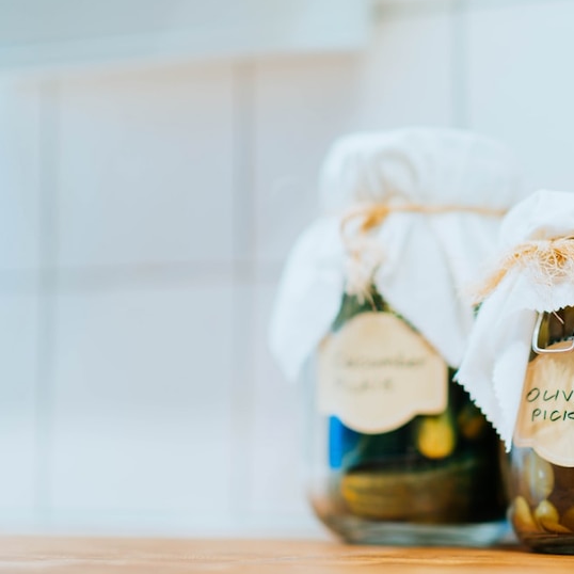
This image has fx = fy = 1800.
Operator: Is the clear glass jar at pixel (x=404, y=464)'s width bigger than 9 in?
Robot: no
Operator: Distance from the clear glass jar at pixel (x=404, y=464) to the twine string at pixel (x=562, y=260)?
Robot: roughly 15.7 cm
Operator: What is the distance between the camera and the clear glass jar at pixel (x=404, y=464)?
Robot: Maybe 94.9 cm.
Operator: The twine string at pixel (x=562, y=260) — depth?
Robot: It's roughly 86.5 cm from the lens.
